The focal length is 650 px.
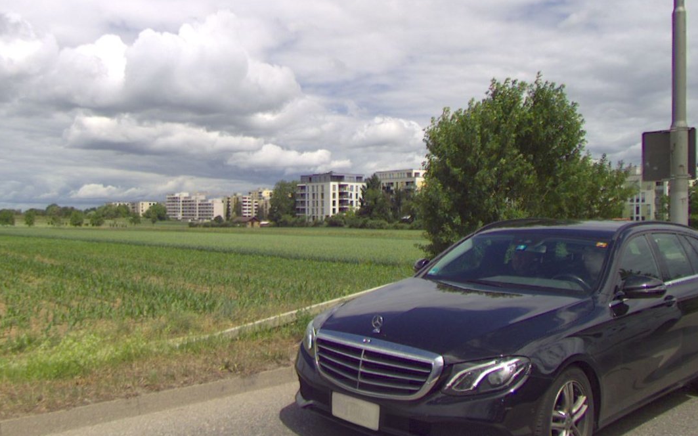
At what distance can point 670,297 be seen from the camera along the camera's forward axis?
4.96 meters

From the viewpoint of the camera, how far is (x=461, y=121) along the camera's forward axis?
35.3 feet

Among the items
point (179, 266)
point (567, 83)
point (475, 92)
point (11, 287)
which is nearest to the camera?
point (567, 83)

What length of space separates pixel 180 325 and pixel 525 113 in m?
8.17

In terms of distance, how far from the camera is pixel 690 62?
56.0ft

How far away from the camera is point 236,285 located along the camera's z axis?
24500mm

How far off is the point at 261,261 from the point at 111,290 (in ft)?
44.1

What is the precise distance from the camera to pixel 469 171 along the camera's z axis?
34.8 ft

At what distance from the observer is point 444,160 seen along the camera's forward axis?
11.1 metres

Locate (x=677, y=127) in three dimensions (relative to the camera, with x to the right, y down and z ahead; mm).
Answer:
(7932, -2128, 17129)

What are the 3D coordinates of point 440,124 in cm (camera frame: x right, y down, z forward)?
(162, -163, 1212)

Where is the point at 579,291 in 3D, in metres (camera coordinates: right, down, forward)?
(1.89, 0.59, 5.73)

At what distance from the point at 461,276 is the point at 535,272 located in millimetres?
1000

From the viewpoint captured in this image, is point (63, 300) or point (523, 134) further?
point (63, 300)

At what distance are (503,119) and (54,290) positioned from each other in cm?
1571

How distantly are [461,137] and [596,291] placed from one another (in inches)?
246

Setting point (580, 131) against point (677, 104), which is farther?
point (677, 104)

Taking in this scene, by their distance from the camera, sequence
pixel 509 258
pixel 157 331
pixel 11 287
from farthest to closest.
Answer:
1. pixel 11 287
2. pixel 157 331
3. pixel 509 258

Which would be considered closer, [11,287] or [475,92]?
[475,92]

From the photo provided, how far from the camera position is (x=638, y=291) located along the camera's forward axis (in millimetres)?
4728

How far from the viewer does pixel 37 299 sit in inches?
751

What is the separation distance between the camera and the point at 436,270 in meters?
5.57

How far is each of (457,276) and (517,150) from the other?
6.99 m
